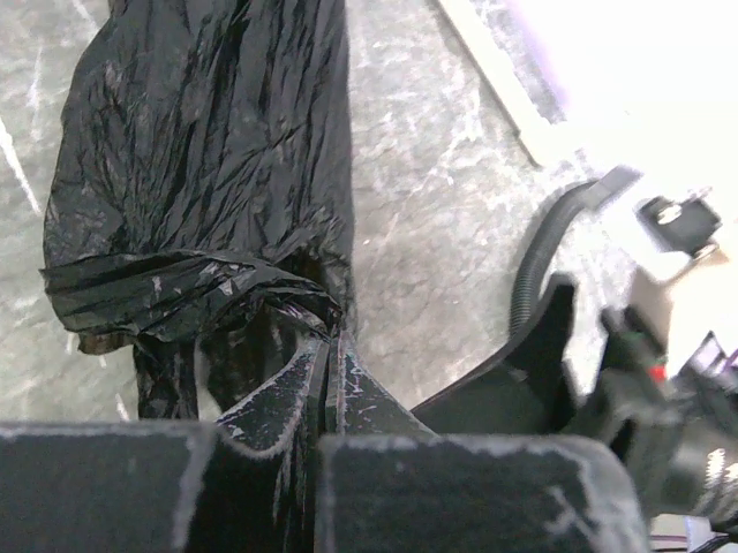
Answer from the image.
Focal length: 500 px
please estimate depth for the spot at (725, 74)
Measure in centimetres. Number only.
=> 55.3
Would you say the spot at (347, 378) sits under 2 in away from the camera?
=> No
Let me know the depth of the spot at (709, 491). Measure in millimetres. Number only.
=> 183
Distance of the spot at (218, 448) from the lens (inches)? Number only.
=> 1.5
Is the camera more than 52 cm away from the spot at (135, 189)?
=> No
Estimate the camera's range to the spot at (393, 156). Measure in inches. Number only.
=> 17.8
